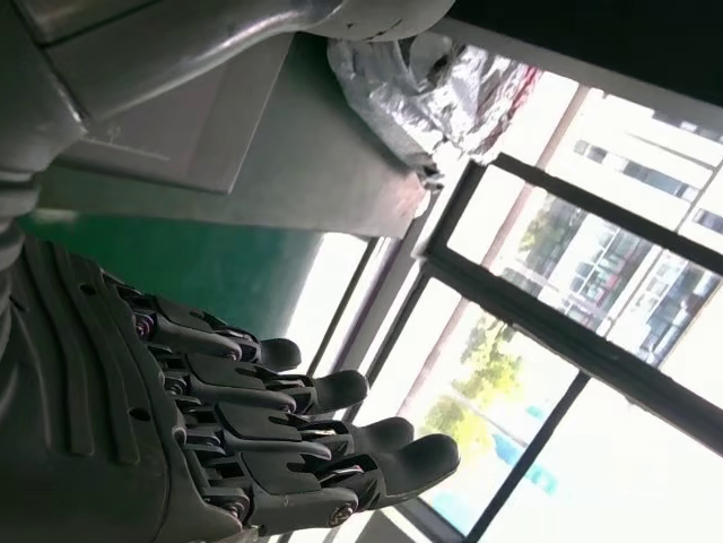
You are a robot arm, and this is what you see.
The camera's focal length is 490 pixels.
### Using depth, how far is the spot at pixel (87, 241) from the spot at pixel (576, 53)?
34.8 cm

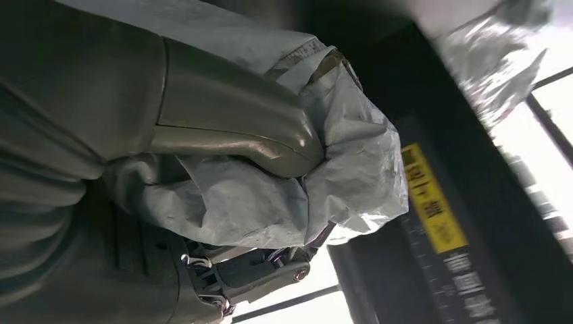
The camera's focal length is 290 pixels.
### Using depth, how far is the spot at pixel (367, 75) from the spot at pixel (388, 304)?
21.6 cm

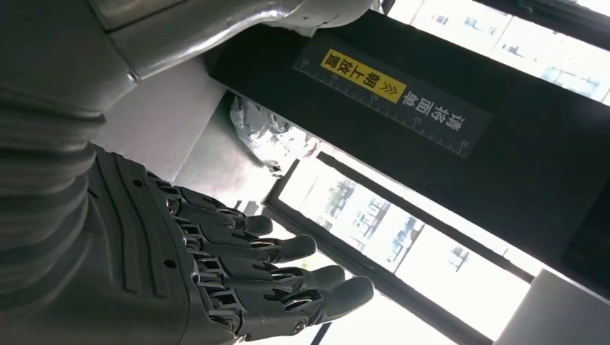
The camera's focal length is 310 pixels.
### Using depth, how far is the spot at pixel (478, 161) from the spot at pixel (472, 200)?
3.9 cm

